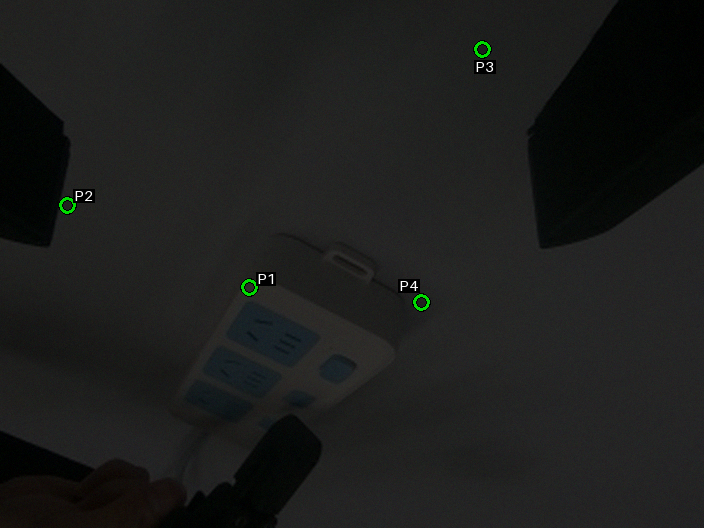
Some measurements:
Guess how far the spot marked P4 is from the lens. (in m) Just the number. 0.217
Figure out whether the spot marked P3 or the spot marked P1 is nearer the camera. spot marked P3
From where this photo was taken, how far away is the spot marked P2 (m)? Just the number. 0.218
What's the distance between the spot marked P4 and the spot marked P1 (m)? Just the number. 0.078
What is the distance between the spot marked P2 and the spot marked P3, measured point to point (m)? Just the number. 0.192
